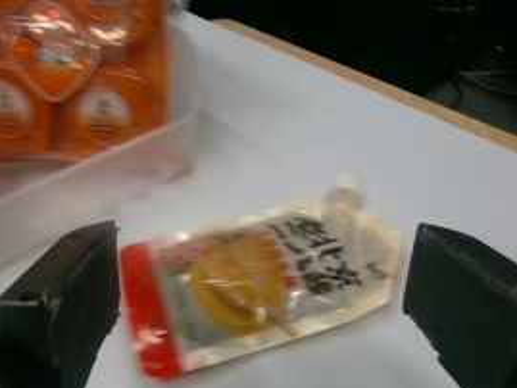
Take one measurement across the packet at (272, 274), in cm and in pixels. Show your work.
Real span ~ 15.8 cm
Edge pixels: (130, 317), (400, 236)
Span in pixels = sqrt((400 - 130)**2 + (317 - 236)**2) = 282 px
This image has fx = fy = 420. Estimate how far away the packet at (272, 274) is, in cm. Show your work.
Depth = focal length * real span / span in pixels = 420 * 15.8 / 282 = 23.5 cm
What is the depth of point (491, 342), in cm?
7.2
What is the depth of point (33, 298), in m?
0.07
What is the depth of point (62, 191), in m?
0.25
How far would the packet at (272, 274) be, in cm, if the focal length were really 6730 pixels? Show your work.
Depth = focal length * real span / span in pixels = 6730 * 15.8 / 282 = 377.1 cm
